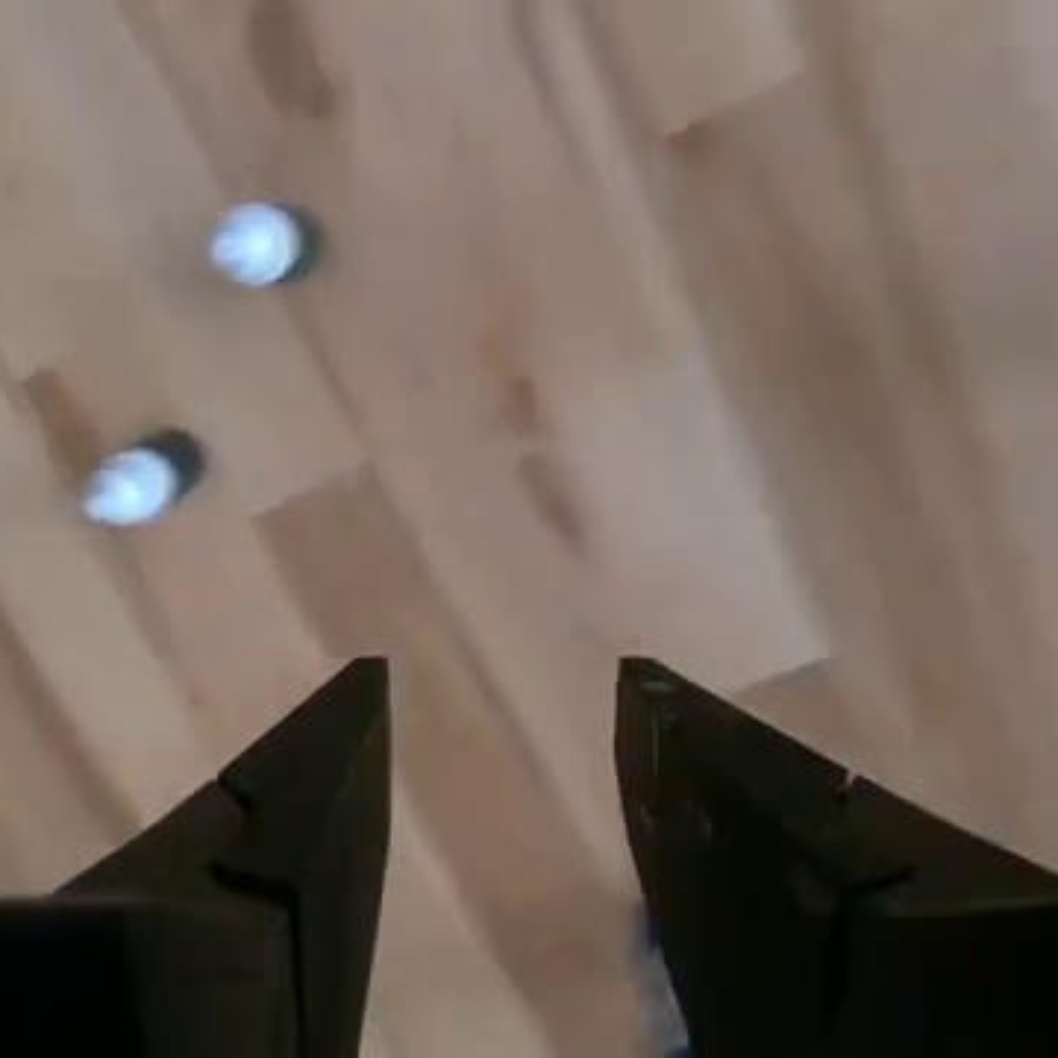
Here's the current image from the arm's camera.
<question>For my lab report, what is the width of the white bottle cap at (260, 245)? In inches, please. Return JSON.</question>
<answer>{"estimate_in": 0.8}</answer>
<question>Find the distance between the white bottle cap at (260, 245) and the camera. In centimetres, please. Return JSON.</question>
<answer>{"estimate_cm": 21.4}</answer>
